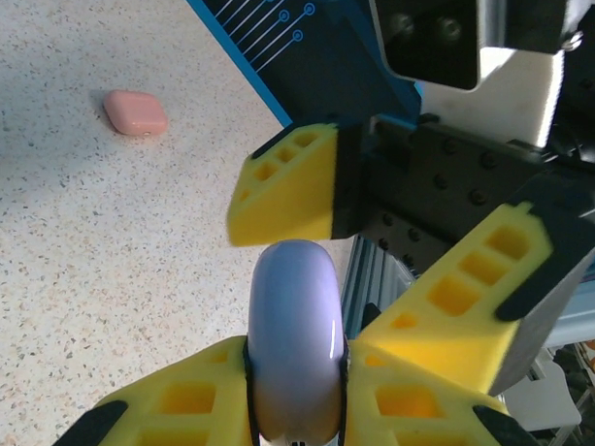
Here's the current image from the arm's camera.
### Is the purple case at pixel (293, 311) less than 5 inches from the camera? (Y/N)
Y

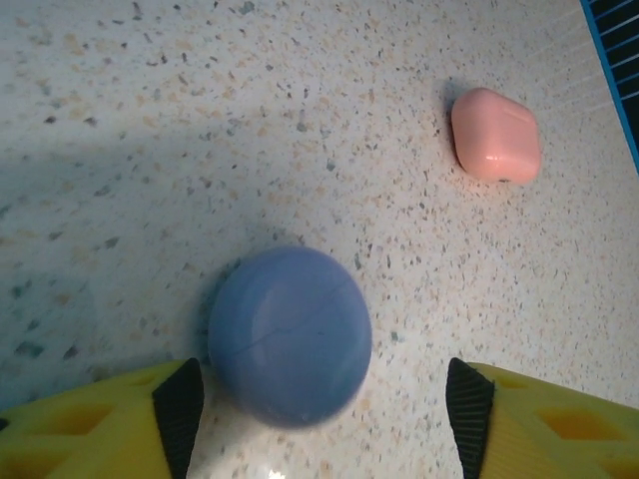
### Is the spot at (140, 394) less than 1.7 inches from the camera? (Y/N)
N

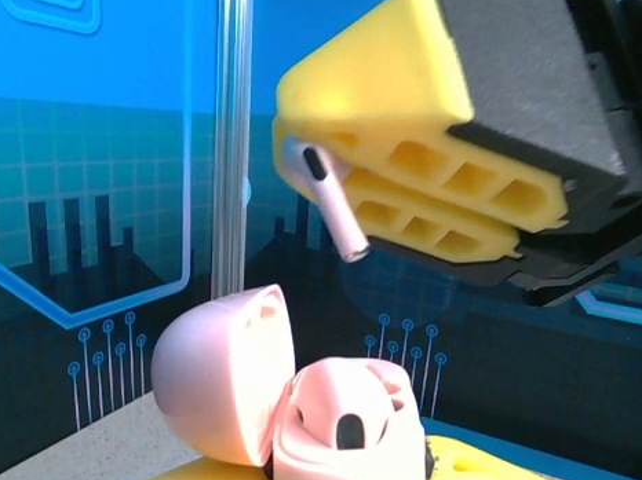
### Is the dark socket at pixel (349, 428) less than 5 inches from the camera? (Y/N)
Y

